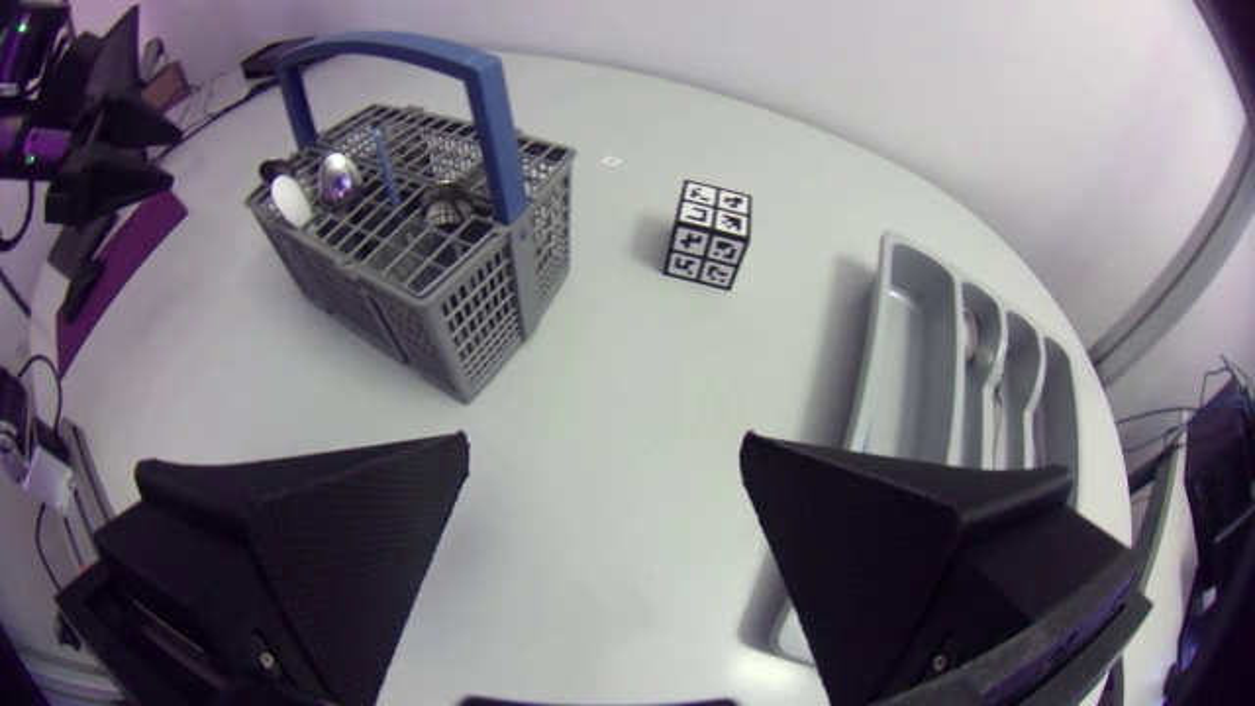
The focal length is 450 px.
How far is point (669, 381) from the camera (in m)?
0.316
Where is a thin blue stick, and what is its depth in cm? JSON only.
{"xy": [381, 148], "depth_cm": 18.6}
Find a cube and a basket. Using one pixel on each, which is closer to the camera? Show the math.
Cube: pixel (708, 248), depth ≈ 33.8 cm
Basket: pixel (438, 273), depth ≈ 21.2 cm
Comparison: 21.2 < 33.8
Closer to the camera: basket
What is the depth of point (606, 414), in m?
0.300
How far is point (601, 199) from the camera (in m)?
0.429
